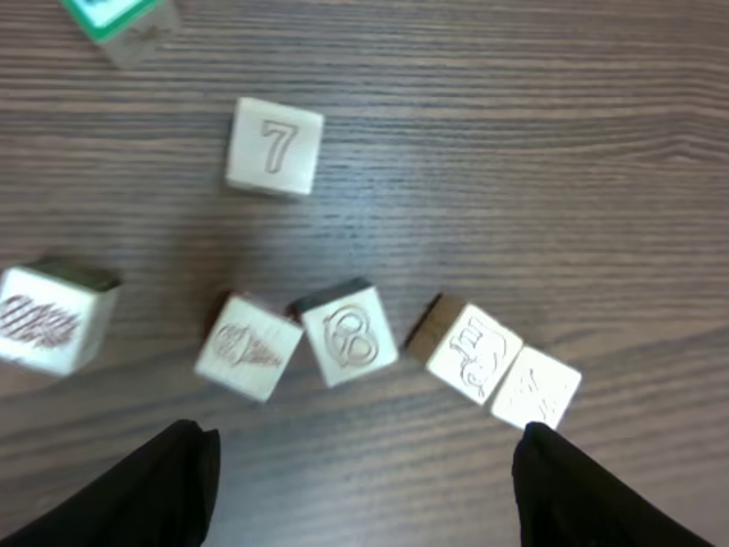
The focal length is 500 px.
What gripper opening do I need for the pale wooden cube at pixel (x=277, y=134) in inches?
1.2 inches
